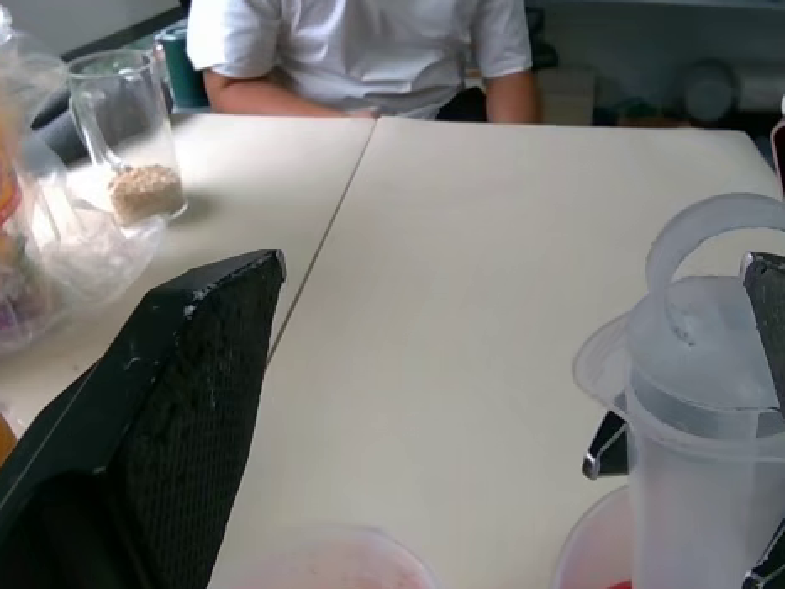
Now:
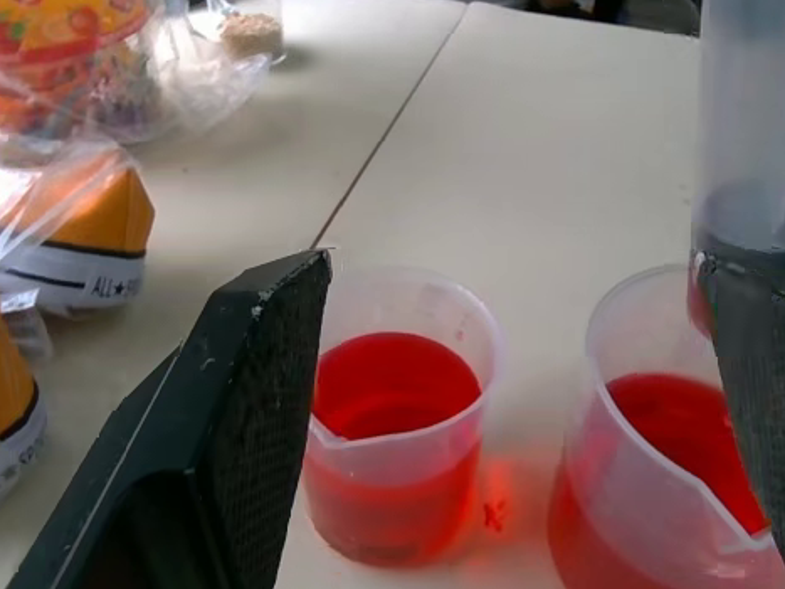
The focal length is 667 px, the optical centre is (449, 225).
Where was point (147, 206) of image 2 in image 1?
hidden
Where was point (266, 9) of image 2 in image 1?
[160, 158]
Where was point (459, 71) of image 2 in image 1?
[374, 199]
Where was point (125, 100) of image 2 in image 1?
out of view
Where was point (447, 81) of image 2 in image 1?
[363, 213]
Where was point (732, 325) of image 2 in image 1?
on the gripper
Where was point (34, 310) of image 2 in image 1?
out of view
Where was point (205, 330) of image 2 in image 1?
on the gripper
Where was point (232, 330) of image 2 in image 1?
on the gripper
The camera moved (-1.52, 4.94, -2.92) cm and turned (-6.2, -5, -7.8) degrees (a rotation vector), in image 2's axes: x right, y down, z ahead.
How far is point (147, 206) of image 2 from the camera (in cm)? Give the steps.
Match in image 1: hidden, so can't triangulate
Depth by eye ≈ 32.0 cm
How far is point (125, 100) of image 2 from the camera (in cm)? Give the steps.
Match in image 1: out of view, so can't triangulate
Depth by eye ≈ 42.9 cm
